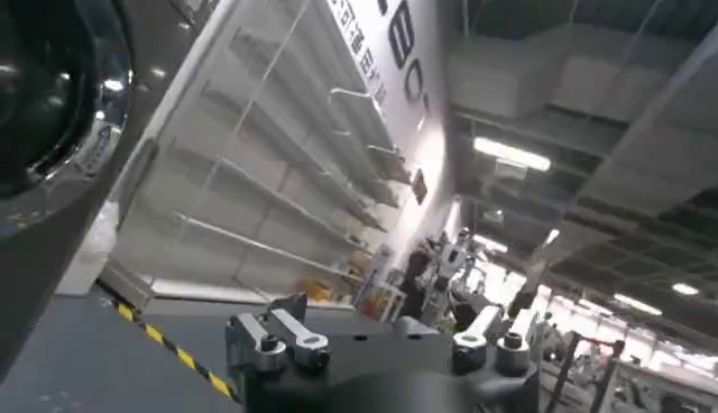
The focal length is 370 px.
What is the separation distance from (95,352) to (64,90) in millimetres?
895

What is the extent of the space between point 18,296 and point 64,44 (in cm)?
52.1

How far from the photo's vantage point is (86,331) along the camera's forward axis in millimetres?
1282

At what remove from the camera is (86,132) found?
2.307 feet

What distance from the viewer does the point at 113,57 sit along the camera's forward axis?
0.693 meters

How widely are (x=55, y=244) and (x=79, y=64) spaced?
1.255 ft

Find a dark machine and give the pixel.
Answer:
(56, 102)

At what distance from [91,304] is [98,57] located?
124.7 cm

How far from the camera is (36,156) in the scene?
681 millimetres

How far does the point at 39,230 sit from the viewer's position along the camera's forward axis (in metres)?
0.743

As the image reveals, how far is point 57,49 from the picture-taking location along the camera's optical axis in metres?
0.659

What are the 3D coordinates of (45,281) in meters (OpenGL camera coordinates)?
(-0.693, -0.151, -0.791)

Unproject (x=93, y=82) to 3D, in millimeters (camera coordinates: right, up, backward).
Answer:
(-510, 246, -687)

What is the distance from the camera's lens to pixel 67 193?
713 mm

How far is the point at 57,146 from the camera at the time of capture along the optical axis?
694 mm
